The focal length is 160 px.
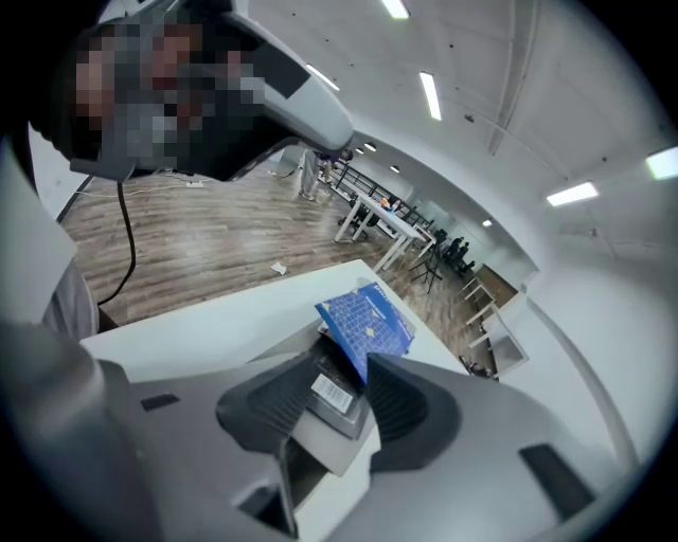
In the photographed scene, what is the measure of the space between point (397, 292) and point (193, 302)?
2.16 meters

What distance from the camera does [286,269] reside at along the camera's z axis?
4.506 ft

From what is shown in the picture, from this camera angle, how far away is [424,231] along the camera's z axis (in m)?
4.22

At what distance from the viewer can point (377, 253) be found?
109.73 inches

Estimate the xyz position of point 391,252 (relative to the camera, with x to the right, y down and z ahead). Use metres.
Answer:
(0.597, -0.260, 1.824)

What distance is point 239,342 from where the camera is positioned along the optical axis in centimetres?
16.1

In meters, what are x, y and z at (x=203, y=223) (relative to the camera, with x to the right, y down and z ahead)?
(-1.265, -0.470, 1.177)

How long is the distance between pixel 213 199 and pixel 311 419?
7.388 feet

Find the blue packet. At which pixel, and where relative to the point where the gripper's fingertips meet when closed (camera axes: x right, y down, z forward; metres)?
(364, 324), offset (0.031, -0.004, 0.046)

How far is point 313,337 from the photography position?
146 mm

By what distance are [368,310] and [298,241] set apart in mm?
1736

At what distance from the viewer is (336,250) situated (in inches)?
82.18

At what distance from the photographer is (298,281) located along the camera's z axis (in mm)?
284

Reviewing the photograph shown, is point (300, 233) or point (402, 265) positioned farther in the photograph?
point (402, 265)

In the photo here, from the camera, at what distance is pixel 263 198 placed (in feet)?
6.90

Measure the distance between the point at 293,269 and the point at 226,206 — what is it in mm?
1142

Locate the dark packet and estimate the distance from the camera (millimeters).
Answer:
(337, 398), 110 millimeters

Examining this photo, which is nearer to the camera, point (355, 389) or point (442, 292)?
point (355, 389)

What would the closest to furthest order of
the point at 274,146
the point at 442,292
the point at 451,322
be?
1. the point at 274,146
2. the point at 451,322
3. the point at 442,292
